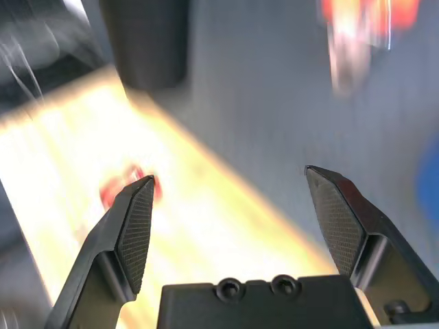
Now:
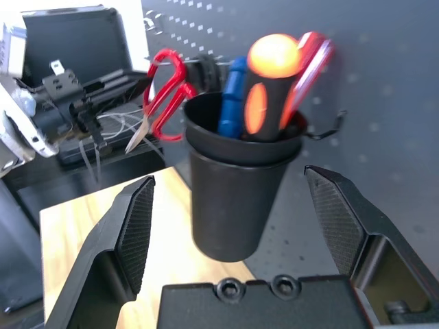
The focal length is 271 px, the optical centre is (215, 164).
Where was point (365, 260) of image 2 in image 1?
on the gripper
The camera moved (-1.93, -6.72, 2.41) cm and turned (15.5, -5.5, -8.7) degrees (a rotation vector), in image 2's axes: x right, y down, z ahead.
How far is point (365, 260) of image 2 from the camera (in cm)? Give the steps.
In image 1: it moves with the camera, so can't triangulate
Depth: about 8.4 cm
